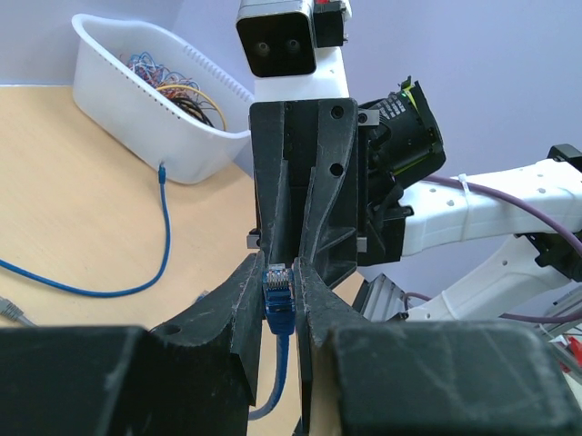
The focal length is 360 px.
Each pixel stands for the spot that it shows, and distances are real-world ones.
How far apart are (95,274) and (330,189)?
15.14 inches

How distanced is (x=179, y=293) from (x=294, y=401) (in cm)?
21.9

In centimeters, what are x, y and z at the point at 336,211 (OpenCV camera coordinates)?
(2.5, -0.7, 20.8)

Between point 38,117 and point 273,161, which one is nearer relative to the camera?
point 273,161

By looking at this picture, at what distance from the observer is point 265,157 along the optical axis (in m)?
0.202

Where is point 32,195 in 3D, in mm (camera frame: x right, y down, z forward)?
(-354, -37, 476)

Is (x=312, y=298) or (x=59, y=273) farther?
(x=59, y=273)

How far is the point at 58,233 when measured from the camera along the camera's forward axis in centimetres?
45.9

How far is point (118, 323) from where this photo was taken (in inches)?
16.68

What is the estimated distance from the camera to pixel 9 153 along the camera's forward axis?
502 millimetres

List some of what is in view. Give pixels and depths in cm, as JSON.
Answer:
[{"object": "plug", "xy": [278, 292], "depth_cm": 13.6}]

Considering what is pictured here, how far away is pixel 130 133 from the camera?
0.628 metres

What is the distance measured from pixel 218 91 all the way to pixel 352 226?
688 millimetres

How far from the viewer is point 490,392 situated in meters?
0.030

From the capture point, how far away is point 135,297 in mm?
461

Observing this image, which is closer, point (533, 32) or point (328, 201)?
point (328, 201)

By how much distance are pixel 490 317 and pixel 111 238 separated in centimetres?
51.4

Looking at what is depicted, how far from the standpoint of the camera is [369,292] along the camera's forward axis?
2.614 feet
